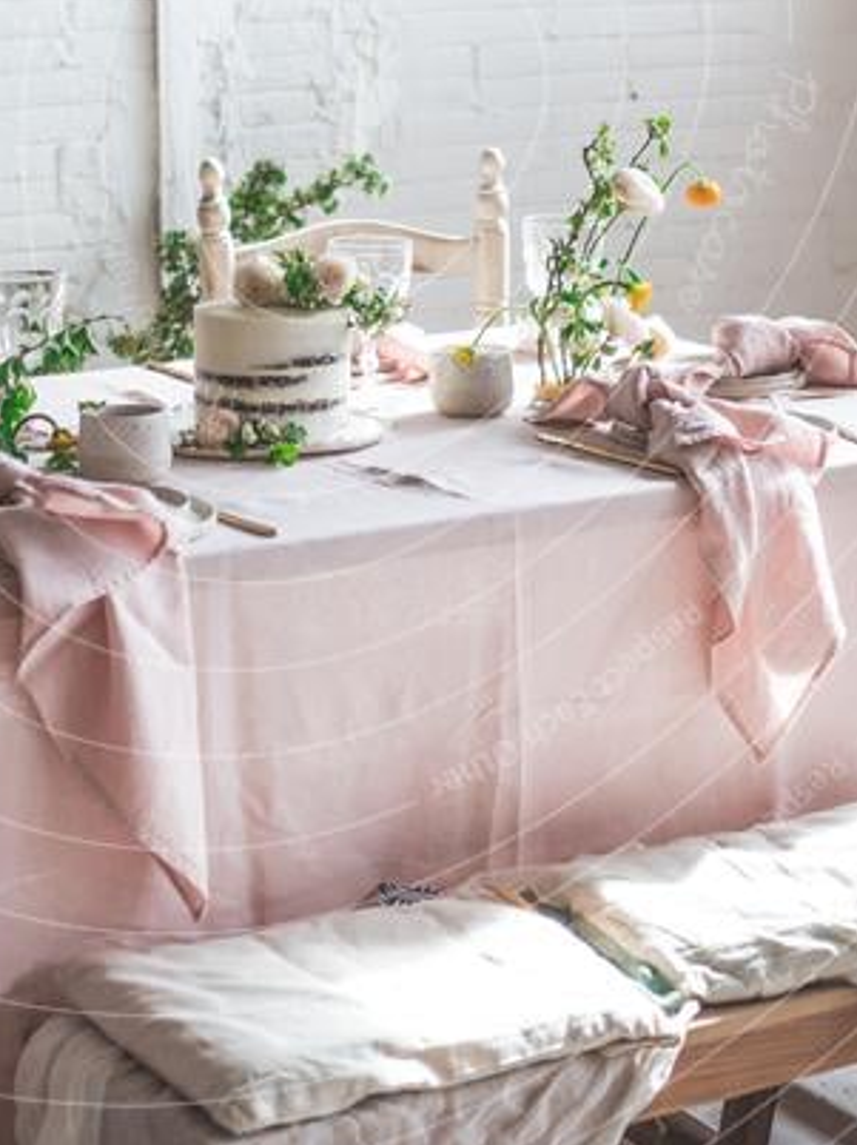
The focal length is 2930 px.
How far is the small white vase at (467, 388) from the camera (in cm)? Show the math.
Edge pixels: (430, 383), (514, 383)
Physical size ≈ 9.1 cm
Size in the image = 514 - 430 = 84 px
Distance = focal length · physical size / size in the image = 2930 · 9.1 / 84 = 317.4 cm
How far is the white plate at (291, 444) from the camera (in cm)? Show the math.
Edge pixels: (174, 450), (382, 438)
Physical size ≈ 21.4 cm
Size in the image = √((382 - 174)² + (450 - 438)²) = 208 px
Distance = focal length · physical size / size in the image = 2930 · 21.4 / 208 = 301.5 cm
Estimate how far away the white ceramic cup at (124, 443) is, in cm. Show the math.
Edge pixels: (75, 444), (173, 444)
Physical size ≈ 9.4 cm
Size in the image = 173 - 75 = 98 px
Distance = focal length · physical size / size in the image = 2930 · 9.4 / 98 = 281.0 cm
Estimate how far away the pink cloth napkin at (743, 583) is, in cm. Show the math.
Edge pixels: (561, 388), (783, 734)
Physical size ≈ 40.4 cm
Size in the image = √((783 - 561)² + (734 - 388)²) = 411 px
Distance = focal length · physical size / size in the image = 2930 · 40.4 / 411 = 288.0 cm
